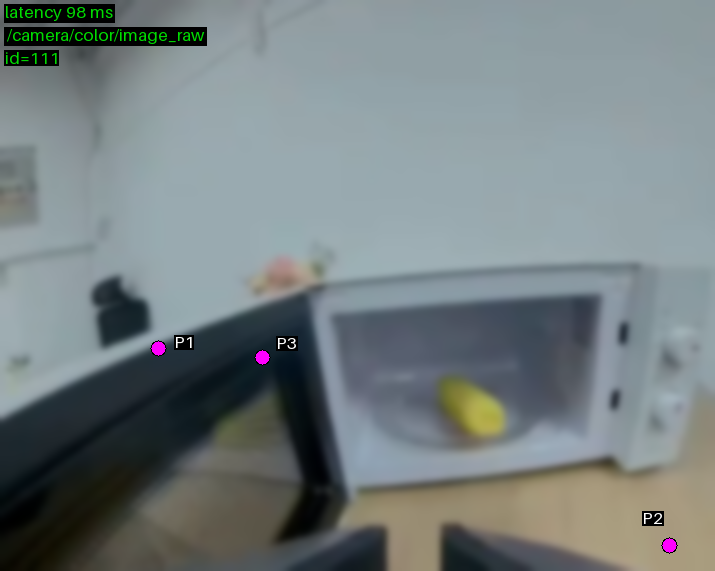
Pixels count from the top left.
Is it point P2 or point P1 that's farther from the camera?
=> Point P2.
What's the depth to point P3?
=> About 22.8 cm.
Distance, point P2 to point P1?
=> About 44.0 cm.
